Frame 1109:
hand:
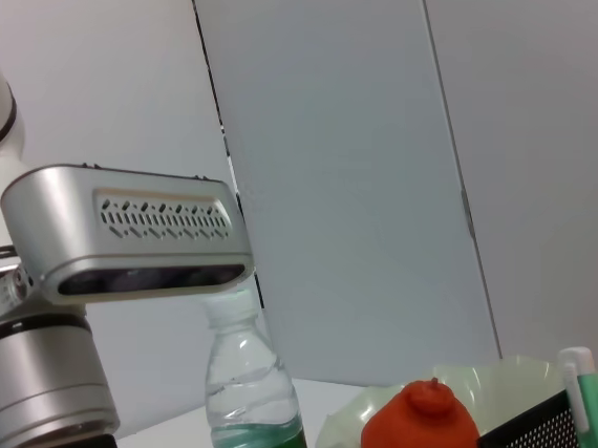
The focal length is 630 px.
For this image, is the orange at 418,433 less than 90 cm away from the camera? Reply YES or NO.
YES
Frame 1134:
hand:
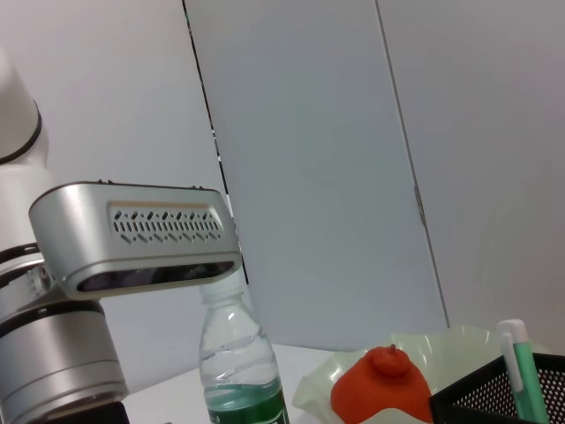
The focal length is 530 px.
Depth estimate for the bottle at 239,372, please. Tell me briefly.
The bottle at 239,372 sits about 40.1 cm away.
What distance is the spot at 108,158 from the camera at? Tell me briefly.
About 83.9 cm from the camera.
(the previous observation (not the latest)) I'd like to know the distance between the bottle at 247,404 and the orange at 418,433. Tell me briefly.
It comes to 13.4 cm.
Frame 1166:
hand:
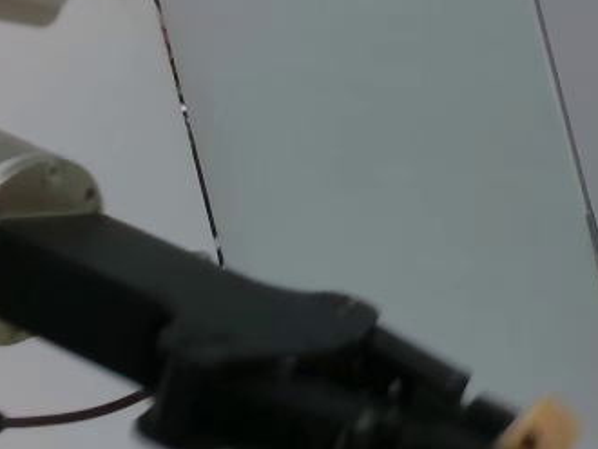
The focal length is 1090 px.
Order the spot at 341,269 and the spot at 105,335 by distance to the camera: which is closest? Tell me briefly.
The spot at 105,335 is closer to the camera.
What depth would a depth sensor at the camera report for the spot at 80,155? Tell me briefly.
The spot at 80,155 sits about 92.1 cm away.
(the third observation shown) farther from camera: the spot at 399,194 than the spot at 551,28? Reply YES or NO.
YES
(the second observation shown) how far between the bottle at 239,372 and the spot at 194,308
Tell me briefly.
Best guess: 50.9 cm.
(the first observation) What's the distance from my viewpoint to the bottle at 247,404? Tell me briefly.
Close to 40.1 cm.
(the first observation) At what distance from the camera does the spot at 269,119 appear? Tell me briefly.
Somewhere near 85.8 cm.
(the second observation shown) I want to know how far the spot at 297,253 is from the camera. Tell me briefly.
I'd say 82.8 cm.
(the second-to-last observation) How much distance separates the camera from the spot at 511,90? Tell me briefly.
It's about 51.7 cm away.
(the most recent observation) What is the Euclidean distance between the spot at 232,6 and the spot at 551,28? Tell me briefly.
Around 33.2 cm.
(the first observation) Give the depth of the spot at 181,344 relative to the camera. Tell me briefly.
87.9 cm, roughly.
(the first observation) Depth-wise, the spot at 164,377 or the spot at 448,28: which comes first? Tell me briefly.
Should be the spot at 448,28.
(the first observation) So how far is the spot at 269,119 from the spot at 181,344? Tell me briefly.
Looks like 33.2 cm.
